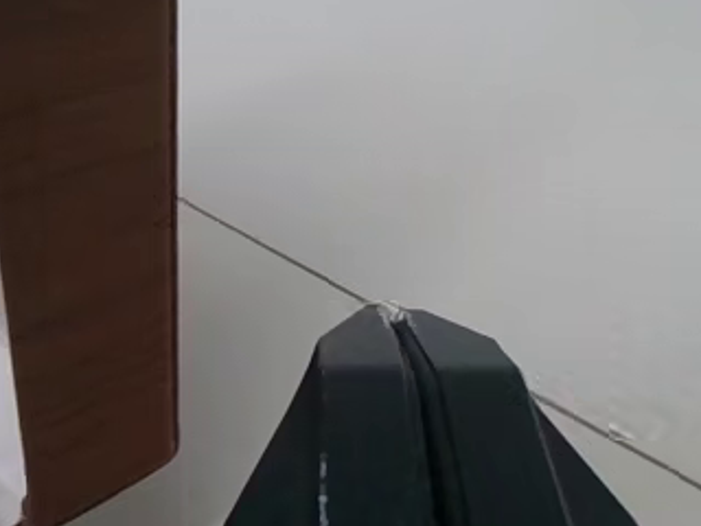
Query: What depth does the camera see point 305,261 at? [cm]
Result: Its depth is about 26.0 cm.
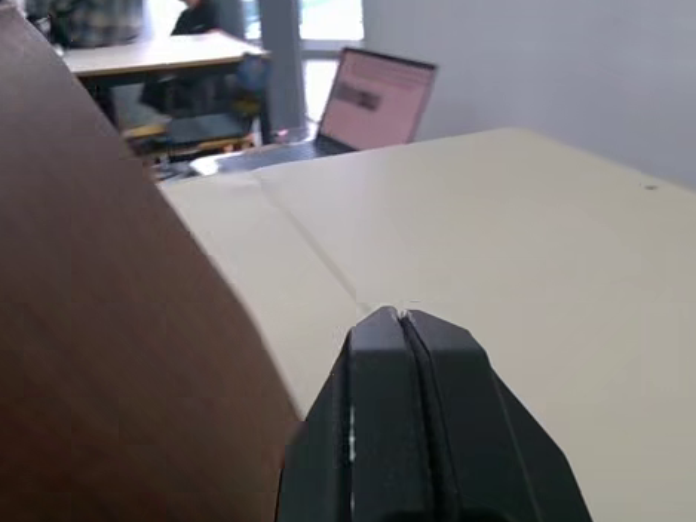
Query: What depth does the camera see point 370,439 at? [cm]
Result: Its depth is about 6.2 cm.
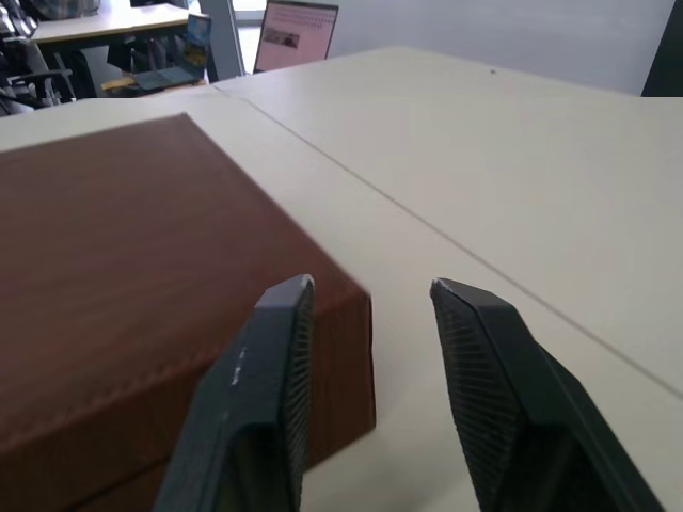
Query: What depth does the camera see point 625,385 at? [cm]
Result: Its depth is about 18.1 cm.
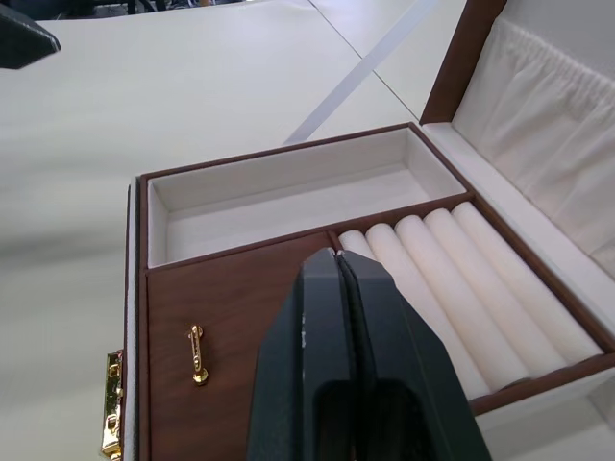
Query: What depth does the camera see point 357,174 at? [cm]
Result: Its depth is about 22.2 cm.
